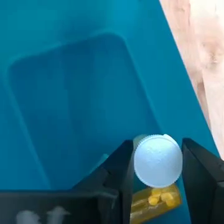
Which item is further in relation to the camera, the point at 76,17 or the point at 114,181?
the point at 76,17

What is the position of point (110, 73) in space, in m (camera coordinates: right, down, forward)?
(-0.001, -0.035, 0.187)

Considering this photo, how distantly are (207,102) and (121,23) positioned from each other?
0.387 ft

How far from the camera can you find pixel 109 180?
2.53 inches

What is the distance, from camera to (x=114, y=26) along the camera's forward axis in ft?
0.603

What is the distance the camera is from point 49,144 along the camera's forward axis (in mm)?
173

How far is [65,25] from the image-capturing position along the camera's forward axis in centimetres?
16.9

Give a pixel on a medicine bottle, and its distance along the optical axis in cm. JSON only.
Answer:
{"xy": [157, 163], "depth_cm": 10.1}

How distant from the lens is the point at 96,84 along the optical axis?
18.4 cm

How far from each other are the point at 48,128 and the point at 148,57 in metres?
0.104

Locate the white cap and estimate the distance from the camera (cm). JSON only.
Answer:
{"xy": [139, 167], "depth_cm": 10.2}

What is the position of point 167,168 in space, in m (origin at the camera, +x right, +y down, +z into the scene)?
(0.028, 0.029, 0.100)

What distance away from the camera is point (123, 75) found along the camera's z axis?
18.9cm

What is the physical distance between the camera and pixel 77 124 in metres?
0.179

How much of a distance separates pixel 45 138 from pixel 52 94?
38mm

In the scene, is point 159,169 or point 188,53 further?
point 188,53

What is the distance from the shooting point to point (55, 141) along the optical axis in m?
0.174

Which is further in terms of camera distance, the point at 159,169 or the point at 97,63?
the point at 97,63

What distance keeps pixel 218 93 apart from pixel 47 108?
6.81 inches
